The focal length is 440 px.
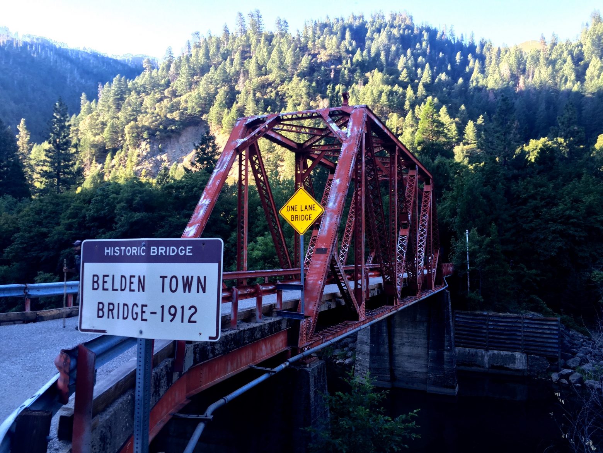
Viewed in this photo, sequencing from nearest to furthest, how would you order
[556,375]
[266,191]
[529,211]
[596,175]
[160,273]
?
[160,273]
[266,191]
[556,375]
[529,211]
[596,175]

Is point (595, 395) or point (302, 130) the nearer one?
point (302, 130)

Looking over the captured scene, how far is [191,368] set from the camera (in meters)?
5.35

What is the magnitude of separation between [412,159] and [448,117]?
63.4 meters

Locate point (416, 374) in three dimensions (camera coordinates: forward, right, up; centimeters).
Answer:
(2552, 664, -853)

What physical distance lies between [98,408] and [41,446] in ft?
1.84

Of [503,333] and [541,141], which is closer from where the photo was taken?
[503,333]

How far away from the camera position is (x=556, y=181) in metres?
44.5

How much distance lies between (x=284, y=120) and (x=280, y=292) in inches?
252

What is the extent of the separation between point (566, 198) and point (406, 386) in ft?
82.6

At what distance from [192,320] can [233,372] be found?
12.8 feet

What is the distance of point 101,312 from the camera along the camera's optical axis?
2783 mm

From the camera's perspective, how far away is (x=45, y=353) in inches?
272

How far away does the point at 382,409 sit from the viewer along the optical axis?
905 cm

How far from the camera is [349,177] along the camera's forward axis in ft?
29.8

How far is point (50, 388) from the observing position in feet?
10.5

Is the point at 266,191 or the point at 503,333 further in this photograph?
the point at 503,333

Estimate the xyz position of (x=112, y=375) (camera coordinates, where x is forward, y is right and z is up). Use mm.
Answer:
(3920, -1669, -1317)

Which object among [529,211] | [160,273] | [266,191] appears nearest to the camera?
[160,273]

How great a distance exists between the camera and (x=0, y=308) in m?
30.3

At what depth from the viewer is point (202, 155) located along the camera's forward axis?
51344mm

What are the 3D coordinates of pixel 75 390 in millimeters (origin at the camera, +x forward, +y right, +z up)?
(3309, -1689, -1221)

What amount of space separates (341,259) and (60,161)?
55.7 metres
